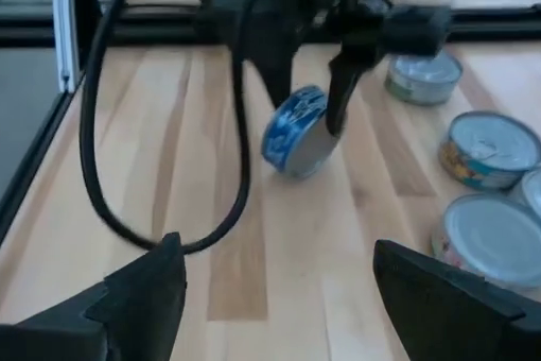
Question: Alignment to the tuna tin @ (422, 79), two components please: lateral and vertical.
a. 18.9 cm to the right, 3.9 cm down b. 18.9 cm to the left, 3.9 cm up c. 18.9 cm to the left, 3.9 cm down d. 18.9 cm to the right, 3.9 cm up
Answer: d.

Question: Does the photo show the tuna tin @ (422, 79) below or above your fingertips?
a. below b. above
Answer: b.

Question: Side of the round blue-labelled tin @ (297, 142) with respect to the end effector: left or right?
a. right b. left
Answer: a.

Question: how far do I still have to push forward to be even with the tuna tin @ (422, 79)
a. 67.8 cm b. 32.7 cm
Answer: b.

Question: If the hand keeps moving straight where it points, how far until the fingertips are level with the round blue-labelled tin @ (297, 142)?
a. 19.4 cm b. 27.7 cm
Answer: a.

